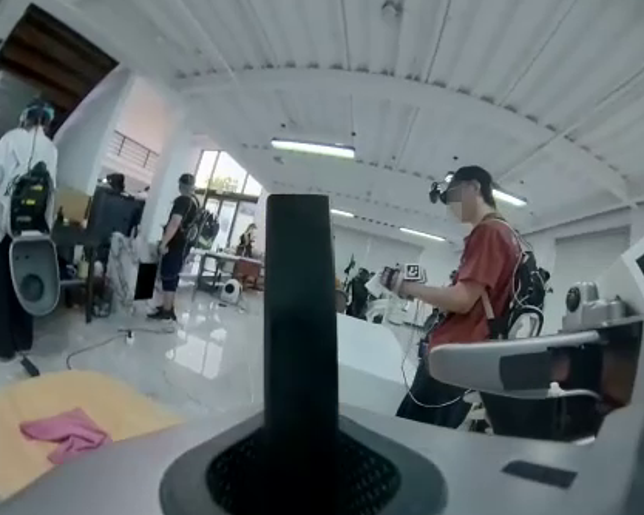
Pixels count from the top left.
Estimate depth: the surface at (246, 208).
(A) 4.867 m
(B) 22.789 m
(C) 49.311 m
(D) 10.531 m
(A) 4.867 m
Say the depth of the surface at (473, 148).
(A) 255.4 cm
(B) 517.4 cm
(A) 255.4 cm
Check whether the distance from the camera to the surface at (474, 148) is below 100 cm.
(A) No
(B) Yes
(A) No
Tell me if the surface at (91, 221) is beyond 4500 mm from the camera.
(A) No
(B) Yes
(A) No
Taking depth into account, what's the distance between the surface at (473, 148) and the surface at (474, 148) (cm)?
2.0 cm
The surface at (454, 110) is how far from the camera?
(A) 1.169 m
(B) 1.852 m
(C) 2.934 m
(B) 1.852 m
